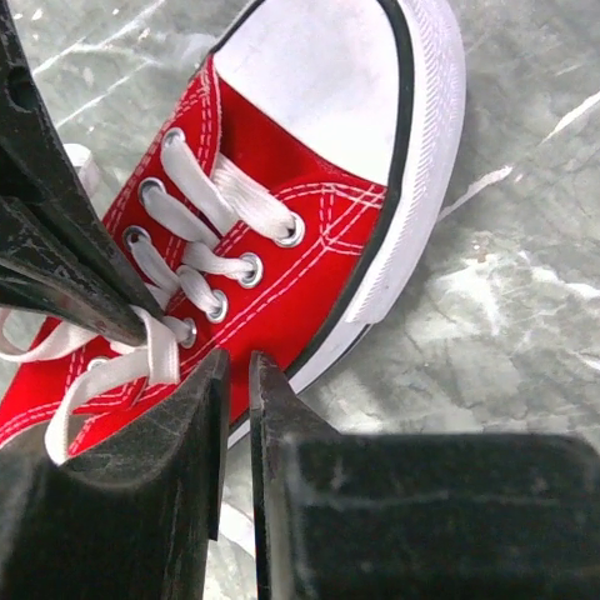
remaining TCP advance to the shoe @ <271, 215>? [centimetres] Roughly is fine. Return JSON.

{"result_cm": 3}

